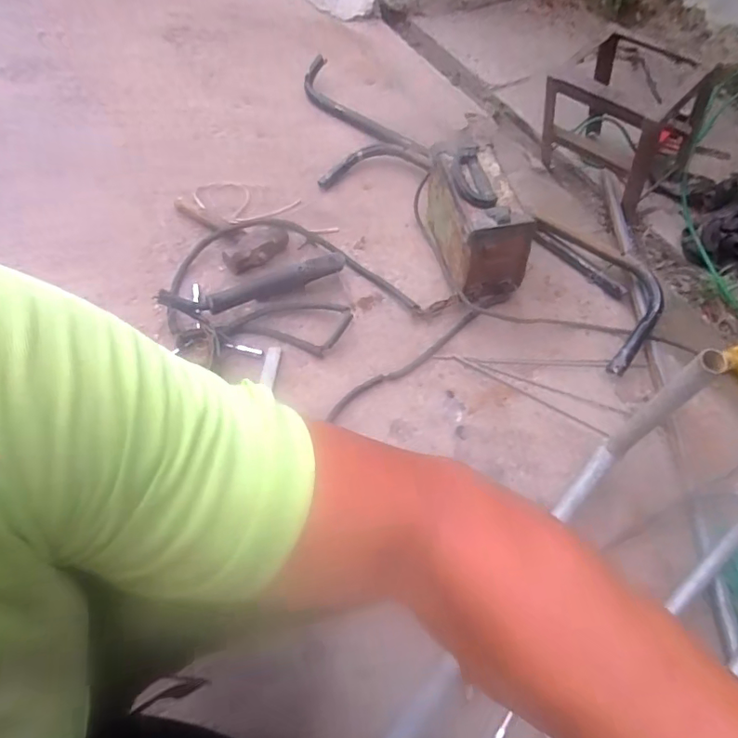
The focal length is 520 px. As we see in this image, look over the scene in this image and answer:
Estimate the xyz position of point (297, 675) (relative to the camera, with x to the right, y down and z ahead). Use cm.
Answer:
(-9.8, 42.3, 71.9)

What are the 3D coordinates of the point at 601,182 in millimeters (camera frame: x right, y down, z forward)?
(602, -482, 1345)

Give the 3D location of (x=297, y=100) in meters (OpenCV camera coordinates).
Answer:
(-0.218, -0.821, 1.593)

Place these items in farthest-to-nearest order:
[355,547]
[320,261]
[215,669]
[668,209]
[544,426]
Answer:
[668,209]
[320,261]
[544,426]
[215,669]
[355,547]

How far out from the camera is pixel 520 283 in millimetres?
1097

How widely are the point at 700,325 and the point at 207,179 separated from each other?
121.0 centimetres

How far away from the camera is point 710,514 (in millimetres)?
821

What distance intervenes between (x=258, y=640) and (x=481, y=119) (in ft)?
4.763

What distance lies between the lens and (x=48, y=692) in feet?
0.807

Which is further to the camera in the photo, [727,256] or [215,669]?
[727,256]

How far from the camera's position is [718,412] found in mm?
977

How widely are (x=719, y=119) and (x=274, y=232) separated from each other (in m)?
1.328

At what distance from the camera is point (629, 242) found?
49.16 inches

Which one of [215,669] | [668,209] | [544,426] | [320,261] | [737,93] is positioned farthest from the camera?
[737,93]

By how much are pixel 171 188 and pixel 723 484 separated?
4.527 ft

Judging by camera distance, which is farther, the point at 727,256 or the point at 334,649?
the point at 727,256

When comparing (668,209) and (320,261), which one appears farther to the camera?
(668,209)

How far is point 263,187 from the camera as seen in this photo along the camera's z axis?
1.376 meters

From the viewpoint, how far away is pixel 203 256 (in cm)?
117.1

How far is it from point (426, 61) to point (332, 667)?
1.797m

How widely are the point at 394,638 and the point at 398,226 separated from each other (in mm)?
890

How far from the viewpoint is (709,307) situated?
3.784 feet

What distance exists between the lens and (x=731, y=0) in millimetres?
1542
